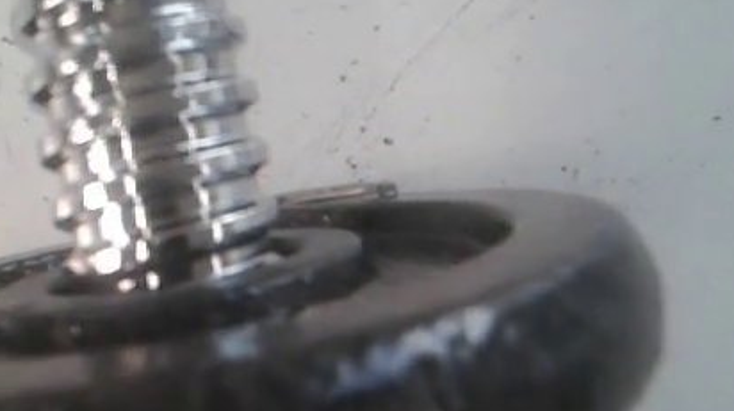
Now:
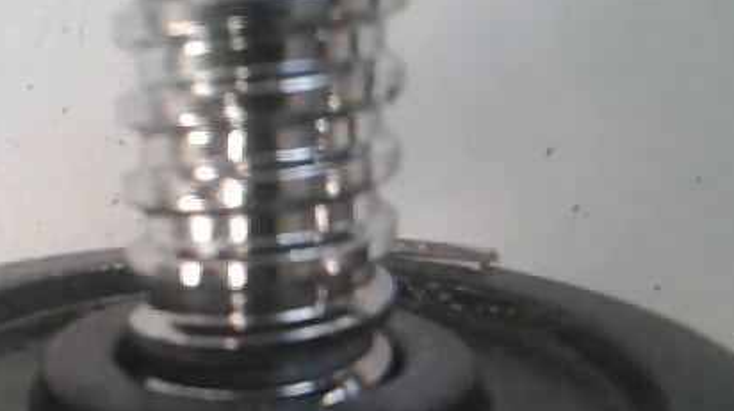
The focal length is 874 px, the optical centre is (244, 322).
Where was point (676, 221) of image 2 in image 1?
out of view
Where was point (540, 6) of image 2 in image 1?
[712, 320]
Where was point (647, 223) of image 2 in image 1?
out of view
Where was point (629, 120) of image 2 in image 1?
out of view
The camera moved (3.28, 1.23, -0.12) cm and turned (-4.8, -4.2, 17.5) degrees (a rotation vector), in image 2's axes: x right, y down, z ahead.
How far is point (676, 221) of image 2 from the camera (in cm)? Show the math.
Same point in image 1: out of view, so can't triangulate
Estimated depth: about 13.7 cm
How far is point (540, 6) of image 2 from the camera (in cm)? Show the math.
Same point in image 1: (712, 320)
Lens distortion: small
With the camera's turn undone = (712, 320) rotated by (4.8, 4.2, -17.5) degrees = (767, 87)
Shift in x = 767 - 540 = 227 px
Pixels from centre = 767 - 244 = 523 px
Depth = (focal length * move right - pixels from centre * move ahead) / shift = (874 * 3.28 - 523 * (-0.12)) / 227 = (2866.72 - (-62.76)) / 227 = 2929.48 / 227 = 12.9 cm
